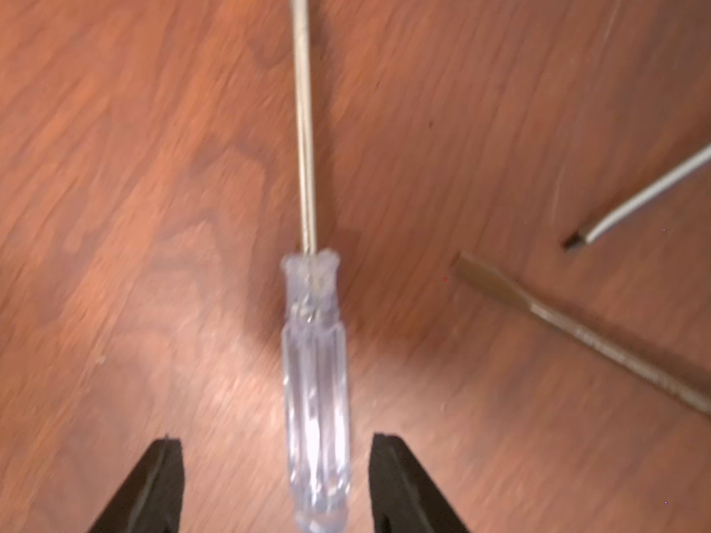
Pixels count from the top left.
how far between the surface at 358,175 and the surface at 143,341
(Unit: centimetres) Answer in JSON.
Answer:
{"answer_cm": 8.1}
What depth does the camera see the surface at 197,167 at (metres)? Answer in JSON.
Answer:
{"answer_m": 0.120}
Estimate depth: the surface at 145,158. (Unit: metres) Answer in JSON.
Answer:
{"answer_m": 0.119}
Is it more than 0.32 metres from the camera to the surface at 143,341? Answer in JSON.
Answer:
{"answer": false}
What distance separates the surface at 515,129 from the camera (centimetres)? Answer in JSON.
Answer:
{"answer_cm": 12.1}
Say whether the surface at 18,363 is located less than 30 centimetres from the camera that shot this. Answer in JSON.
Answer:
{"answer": true}
